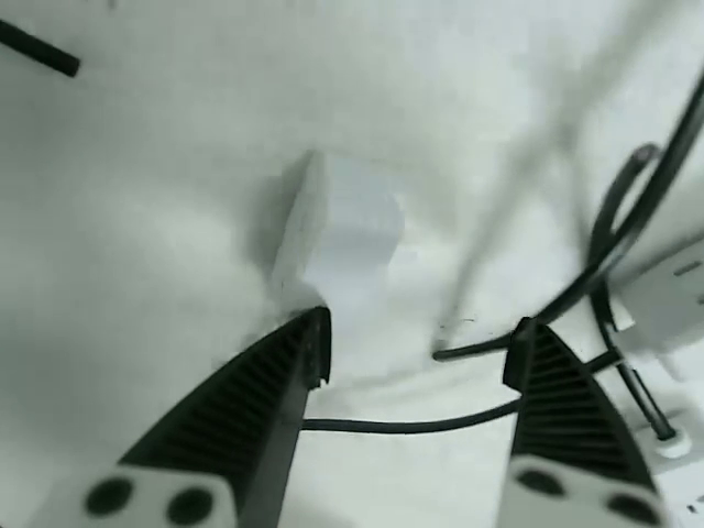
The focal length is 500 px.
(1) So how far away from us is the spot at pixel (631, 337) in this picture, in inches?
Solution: 5.4 inches
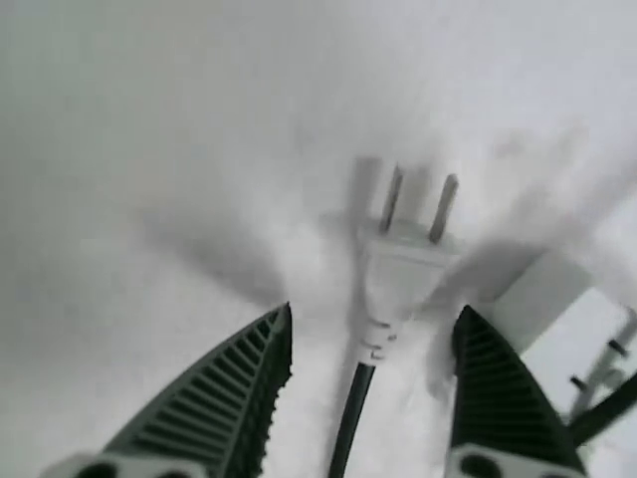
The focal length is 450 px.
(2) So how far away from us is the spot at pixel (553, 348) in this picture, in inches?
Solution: 4.4 inches
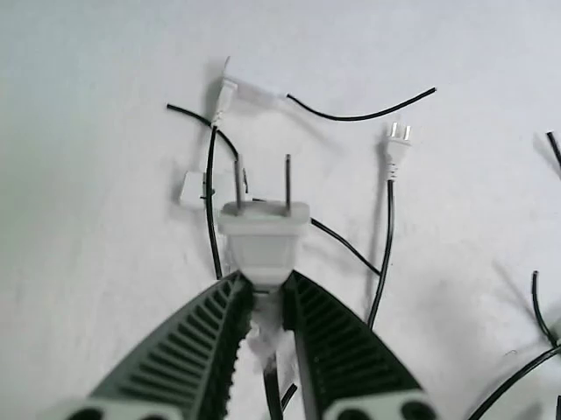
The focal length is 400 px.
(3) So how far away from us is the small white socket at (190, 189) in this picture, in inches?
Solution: 12.6 inches
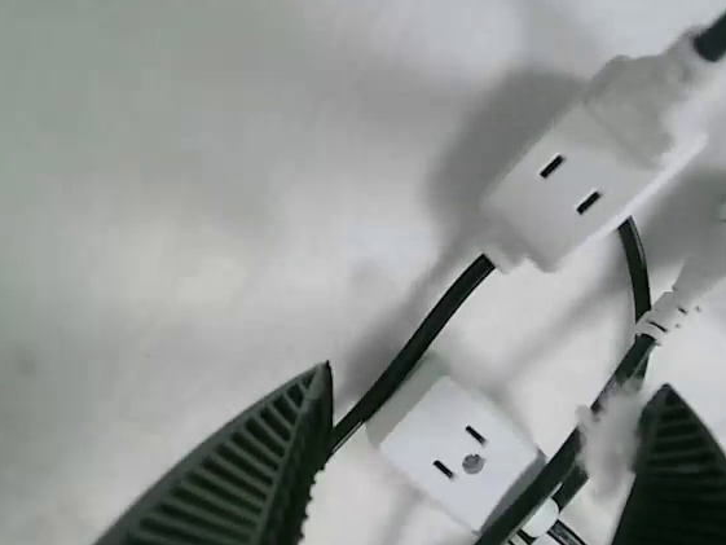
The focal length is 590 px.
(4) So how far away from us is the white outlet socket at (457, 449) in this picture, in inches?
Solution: 6.3 inches
